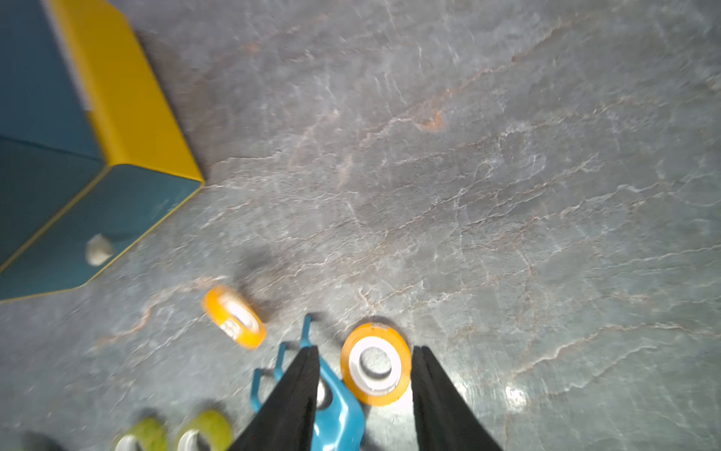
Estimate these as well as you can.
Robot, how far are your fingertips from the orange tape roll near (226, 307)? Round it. 5 in
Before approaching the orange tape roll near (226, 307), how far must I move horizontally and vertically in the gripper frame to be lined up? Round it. left by 4 in, down by 2 in
